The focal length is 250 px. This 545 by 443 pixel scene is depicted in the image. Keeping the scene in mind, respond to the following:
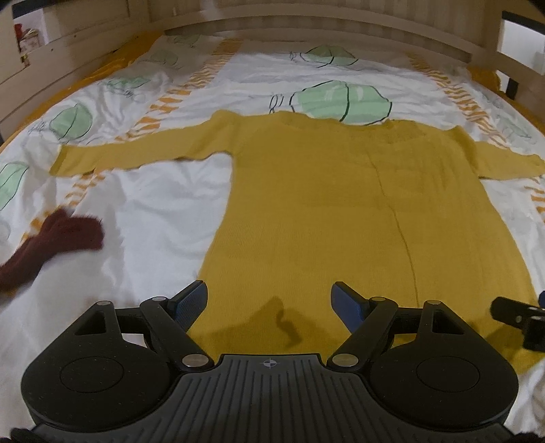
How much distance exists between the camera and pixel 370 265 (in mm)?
223

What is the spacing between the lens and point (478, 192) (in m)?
0.281

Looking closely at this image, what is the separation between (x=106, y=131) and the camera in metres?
0.462

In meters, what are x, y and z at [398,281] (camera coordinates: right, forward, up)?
(0.118, 0.208, -0.049)

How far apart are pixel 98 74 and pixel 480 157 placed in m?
1.138

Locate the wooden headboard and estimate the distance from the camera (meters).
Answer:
[306,30], 0.932 meters

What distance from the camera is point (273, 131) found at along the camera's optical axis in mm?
399

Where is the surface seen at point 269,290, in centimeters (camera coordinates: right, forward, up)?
(0.0, 21.2, -5.3)

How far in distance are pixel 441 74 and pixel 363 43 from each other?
0.421 metres

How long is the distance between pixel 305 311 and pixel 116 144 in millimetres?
449

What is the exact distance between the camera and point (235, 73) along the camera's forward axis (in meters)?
0.673

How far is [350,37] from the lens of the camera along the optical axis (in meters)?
0.913

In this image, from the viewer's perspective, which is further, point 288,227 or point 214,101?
point 214,101

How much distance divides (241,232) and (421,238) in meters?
0.193

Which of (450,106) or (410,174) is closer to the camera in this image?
(410,174)

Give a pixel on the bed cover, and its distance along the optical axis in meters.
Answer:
(153, 218), 0.275 meters

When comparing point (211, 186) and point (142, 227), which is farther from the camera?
point (211, 186)

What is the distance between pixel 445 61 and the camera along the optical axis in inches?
33.02

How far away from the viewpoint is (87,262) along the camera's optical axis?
0.208m
